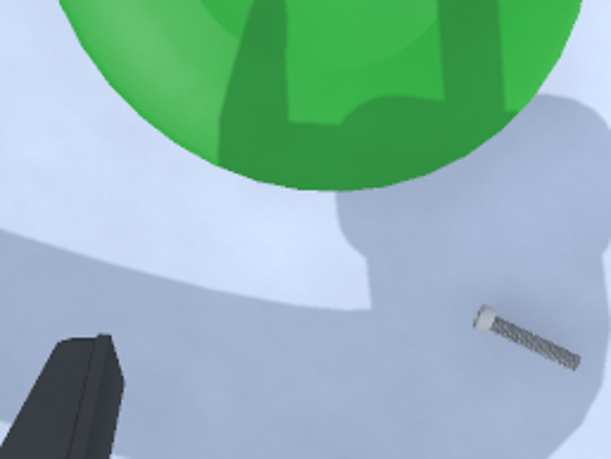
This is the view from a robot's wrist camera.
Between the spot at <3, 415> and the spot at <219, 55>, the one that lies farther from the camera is the spot at <3, 415>.
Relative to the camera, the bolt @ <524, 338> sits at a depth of 0.349m.
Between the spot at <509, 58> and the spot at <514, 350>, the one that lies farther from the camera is the spot at <514, 350>.
